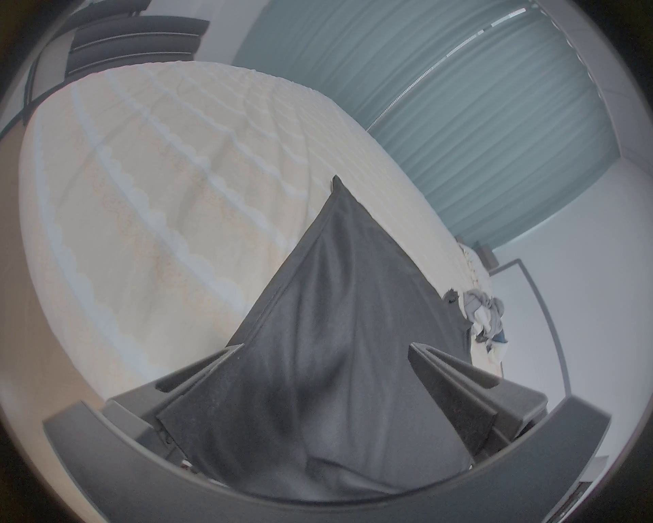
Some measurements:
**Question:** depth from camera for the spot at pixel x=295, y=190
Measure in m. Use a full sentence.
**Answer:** From where the picture was taken, the spot at pixel x=295, y=190 is about 0.228 m away.

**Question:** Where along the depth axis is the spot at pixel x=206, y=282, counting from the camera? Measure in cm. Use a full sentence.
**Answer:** The range from the camera to the spot at pixel x=206, y=282 is 11.6 cm.

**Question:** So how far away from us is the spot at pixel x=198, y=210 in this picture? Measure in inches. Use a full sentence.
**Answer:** The distance between the lens and the spot at pixel x=198, y=210 is 5.2 in.

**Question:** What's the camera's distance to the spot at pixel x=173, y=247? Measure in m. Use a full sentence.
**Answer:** The z-distance from the camera to the spot at pixel x=173, y=247 is 0.108 m.

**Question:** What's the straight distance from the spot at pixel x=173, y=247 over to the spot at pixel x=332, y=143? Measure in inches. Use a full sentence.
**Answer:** Taking depth into account, the spot at pixel x=173, y=247 and the spot at pixel x=332, y=143 are 18.1 in apart.

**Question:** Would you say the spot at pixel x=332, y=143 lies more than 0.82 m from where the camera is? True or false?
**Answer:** False.

